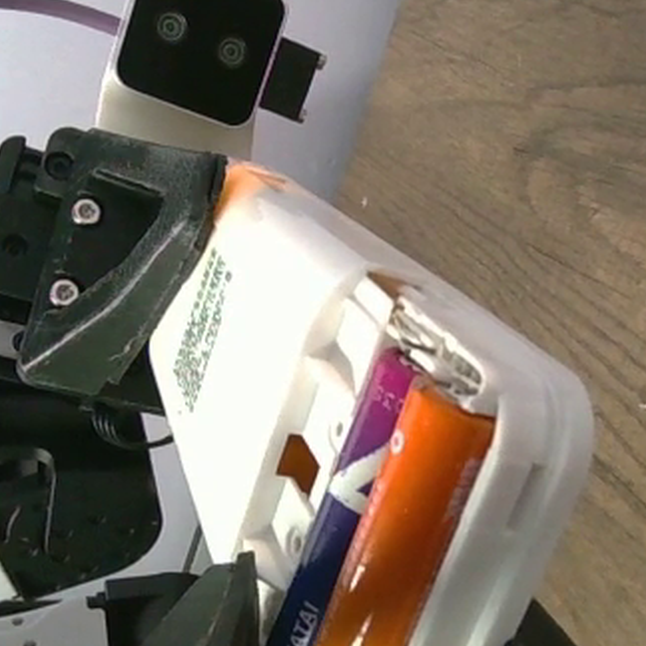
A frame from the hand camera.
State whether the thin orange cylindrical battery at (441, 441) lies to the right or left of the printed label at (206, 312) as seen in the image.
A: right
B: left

A: right

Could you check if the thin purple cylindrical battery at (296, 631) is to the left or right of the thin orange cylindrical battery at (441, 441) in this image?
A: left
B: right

A: left

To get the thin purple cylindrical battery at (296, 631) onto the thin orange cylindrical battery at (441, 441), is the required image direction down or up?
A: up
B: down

A: up

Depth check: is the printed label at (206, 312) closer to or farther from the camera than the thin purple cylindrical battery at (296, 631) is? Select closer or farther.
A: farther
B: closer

A: farther

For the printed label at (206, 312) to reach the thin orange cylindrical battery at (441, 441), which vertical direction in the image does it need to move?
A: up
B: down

B: down

